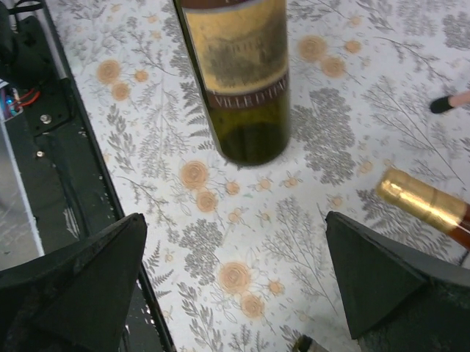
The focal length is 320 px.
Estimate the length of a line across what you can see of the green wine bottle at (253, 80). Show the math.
True size ≈ 6.6 cm
Endpoints: (198, 83), (288, 79)
Size in pixels = sqrt((288 - 198)^2 + (83 - 79)^2) = 90 px
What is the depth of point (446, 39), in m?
0.409
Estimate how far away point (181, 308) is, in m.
0.416
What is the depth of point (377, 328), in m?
0.096
